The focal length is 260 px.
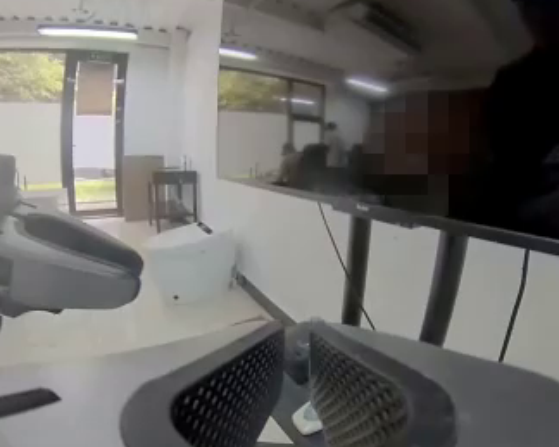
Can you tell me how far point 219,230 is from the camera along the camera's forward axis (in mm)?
1990

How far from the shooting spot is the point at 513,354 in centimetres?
62.3

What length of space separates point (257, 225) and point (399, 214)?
64.67 inches

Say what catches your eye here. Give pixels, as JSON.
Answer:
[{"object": "remote", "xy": [306, 418]}]

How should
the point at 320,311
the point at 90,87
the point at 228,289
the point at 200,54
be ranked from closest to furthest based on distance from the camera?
1. the point at 320,311
2. the point at 228,289
3. the point at 200,54
4. the point at 90,87

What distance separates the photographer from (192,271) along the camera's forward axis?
74.35 inches

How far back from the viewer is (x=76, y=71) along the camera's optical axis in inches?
123.02

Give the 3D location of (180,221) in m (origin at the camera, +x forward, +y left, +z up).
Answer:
(3.324, 1.284, 0.003)

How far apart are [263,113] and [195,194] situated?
8.960ft

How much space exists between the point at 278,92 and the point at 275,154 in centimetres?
13.0

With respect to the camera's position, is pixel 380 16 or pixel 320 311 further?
pixel 320 311

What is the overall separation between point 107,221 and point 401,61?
443.6cm

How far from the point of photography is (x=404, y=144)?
10.94 inches

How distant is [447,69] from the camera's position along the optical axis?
0.214m

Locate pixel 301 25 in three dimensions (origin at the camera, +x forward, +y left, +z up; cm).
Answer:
(39.8, -3.5, 36.4)

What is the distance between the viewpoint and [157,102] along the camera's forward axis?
359.9cm

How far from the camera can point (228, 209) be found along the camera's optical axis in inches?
91.87

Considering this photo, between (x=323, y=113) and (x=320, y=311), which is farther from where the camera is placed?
(x=320, y=311)
